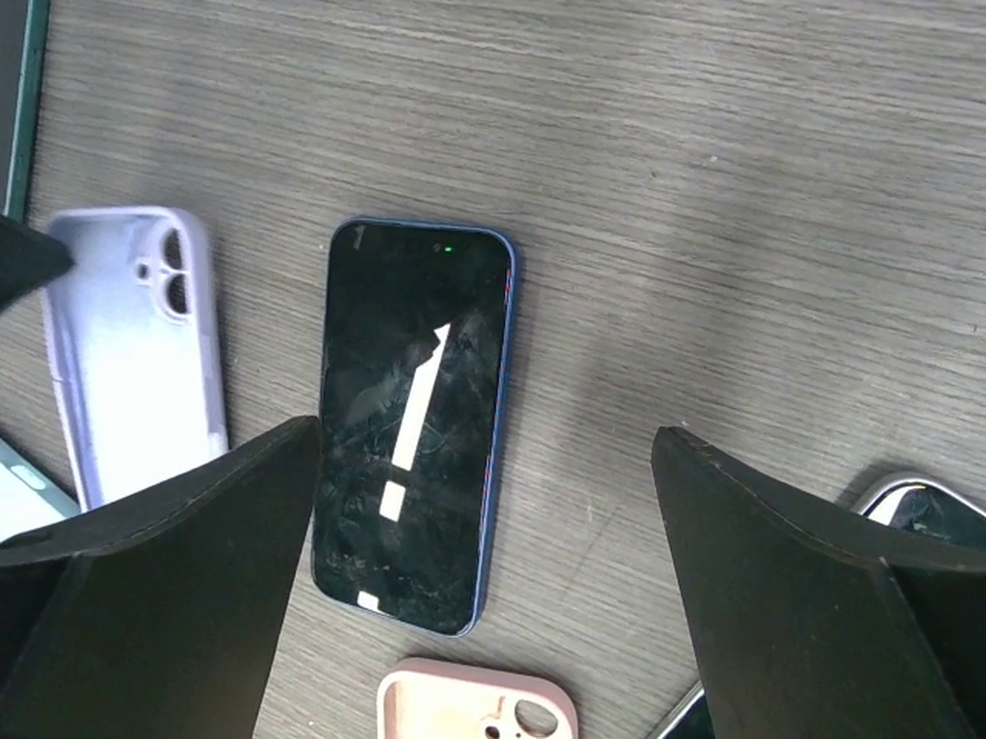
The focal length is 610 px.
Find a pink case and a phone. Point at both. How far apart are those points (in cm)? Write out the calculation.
Pink case: pixel (429, 699), depth ~ 22.8 cm
Phone: pixel (419, 300), depth ~ 20.9 cm
Offset across the image ~ 14.9 cm
Depth offset = 22.8 - 20.9 = 1.9 cm
Total distance = sqrt(offset across the image**2 + depth offset**2) = sqrt(14.9**2 + 1.9**2) = 15.0 cm
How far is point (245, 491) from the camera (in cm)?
10.6
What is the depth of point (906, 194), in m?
0.167
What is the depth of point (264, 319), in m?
0.238
